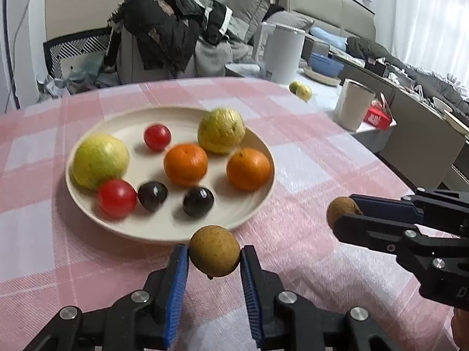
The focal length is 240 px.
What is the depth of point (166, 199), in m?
0.206
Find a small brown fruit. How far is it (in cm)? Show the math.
Pixel: (215, 251)
Edges: (195, 232), (234, 270)
Span in pixels = sqrt((234 - 195)**2 + (270 - 232)**2) = 54 px
True span ~ 2.8 cm
Depth = focal length * true span / span in pixels = 240 * 2.8 / 54 = 12.4 cm
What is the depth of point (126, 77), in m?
1.164
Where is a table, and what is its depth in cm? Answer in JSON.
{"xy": [25, 218], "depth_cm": 16.9}
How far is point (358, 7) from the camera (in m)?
1.958
